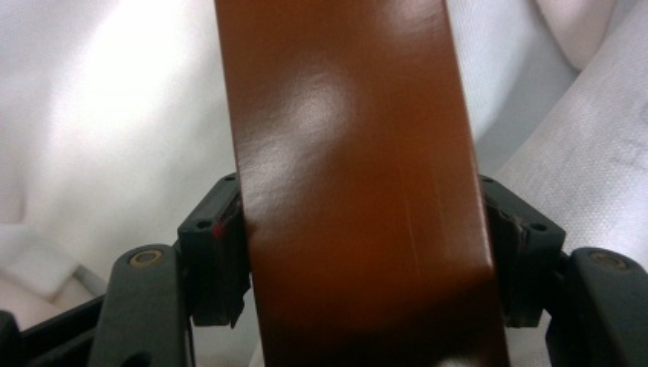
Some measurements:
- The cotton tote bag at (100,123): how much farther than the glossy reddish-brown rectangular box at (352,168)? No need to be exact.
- 63 mm
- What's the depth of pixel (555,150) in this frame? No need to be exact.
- 100 mm
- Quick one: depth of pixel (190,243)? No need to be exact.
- 71 mm
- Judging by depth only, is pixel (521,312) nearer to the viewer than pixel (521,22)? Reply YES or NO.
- YES
